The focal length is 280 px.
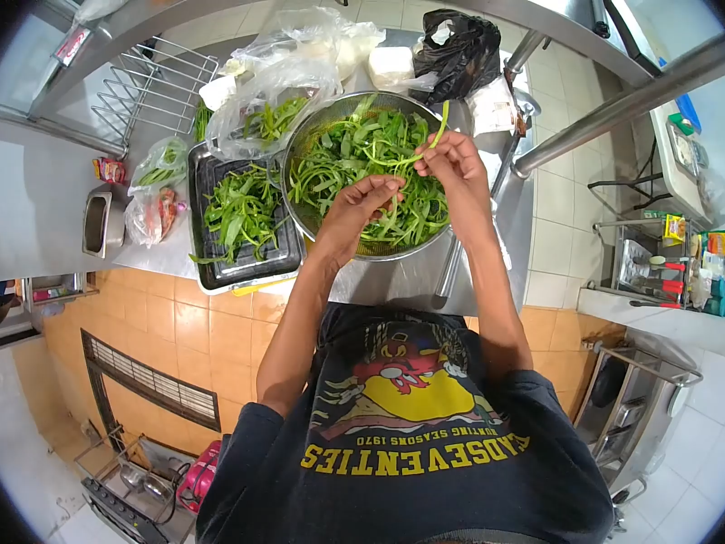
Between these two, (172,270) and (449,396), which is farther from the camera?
(172,270)

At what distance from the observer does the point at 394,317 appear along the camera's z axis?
1.603 feet

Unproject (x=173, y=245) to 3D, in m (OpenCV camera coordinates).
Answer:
(-0.475, -0.066, 0.581)

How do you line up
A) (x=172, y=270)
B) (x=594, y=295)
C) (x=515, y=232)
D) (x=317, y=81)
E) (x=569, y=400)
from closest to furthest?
(x=317, y=81) < (x=515, y=232) < (x=172, y=270) < (x=594, y=295) < (x=569, y=400)

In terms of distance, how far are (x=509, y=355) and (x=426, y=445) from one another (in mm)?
186

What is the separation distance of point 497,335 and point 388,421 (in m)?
0.183

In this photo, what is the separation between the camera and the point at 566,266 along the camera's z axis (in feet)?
4.407

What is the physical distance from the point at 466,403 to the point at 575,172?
181.4 centimetres

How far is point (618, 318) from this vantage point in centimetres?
100.1

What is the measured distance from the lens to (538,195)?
4.400 feet

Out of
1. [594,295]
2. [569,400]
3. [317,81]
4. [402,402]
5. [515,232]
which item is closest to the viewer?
[402,402]

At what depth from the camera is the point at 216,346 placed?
58.88 inches

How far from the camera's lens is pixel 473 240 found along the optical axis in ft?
0.989

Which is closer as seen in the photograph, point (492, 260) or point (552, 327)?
point (492, 260)

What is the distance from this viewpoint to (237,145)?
0.447 m

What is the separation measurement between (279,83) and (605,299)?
5.701ft

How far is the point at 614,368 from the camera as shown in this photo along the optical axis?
1.084m

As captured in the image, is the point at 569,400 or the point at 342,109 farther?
the point at 569,400

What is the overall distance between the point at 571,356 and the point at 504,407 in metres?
1.670

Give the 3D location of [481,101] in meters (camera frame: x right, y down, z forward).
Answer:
(0.244, -0.356, 0.461)

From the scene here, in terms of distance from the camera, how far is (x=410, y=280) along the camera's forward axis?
54.9cm

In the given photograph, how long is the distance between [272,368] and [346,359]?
0.113 metres

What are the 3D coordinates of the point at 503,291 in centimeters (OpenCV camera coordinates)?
(17.3, 2.5, 31.1)
